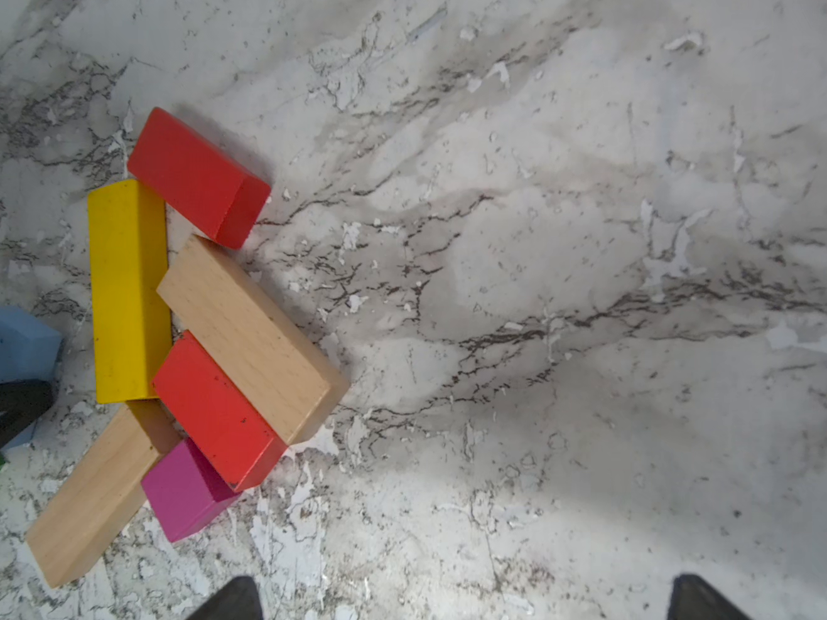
Q1. Give me the width of the magenta cube, please. Roughly is fine. Reply in plain English.
A1. Looks like 3cm.

